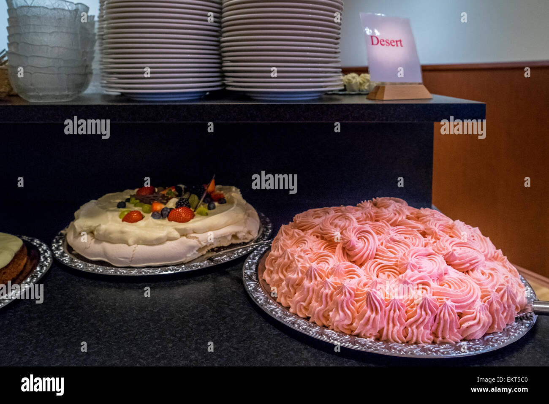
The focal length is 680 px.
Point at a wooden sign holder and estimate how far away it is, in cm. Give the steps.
Position in the image: (400, 92)
Opposite edges: (366, 95), (429, 92)
Size in pixels = sqrt((429 - 366)^2 + (95 - 92)^2) = 63 px
True size: about 9.5 cm
Depth = focal length * true size / size in pixels = 680 * 9.5 / 63 = 102.5 cm
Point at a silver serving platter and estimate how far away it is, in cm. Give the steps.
Position in the image: (378, 346)
Opposite edges: (248, 294), (516, 340)
Size in pixels = sqrt((516 - 248)^2 + (340 - 294)^2) = 272 px
True size: about 35.1 cm
Depth = focal length * true size / size in pixels = 680 * 35.1 / 272 = 87.8 cm
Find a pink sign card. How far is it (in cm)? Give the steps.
Position in the image: (391, 49)
Opposite edges: (373, 14), (406, 82)
Size in pixels = sqrt((406 - 373)^2 + (82 - 14)^2) = 76 px
True size: about 11.4 cm
Depth = focal length * true size / size in pixels = 680 * 11.4 / 76 = 102.0 cm
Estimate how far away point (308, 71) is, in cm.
99.5
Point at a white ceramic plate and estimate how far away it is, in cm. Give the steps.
Position in the image: (159, 51)
Opposite edges: (102, 52), (218, 53)
Size in pixels = sqrt((218 - 102)^2 + (53 - 52)^2) = 116 px
True size: about 16.8 cm
Depth = focal length * true size / size in pixels = 680 * 16.8 / 116 = 98.5 cm
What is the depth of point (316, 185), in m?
1.444
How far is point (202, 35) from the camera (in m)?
1.024
